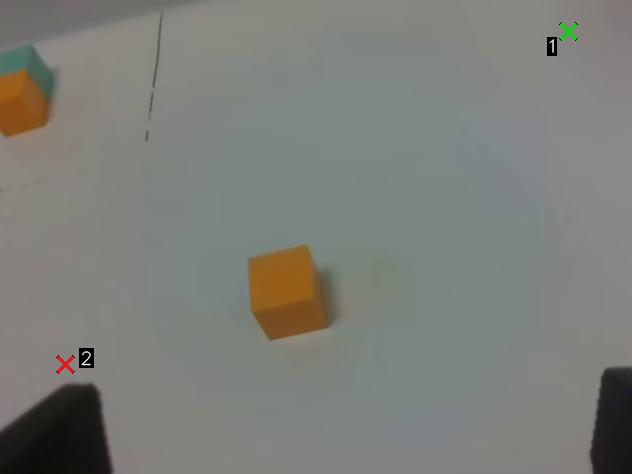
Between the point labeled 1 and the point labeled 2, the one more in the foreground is the point labeled 2.
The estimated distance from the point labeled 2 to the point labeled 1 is 47.6 centimeters.
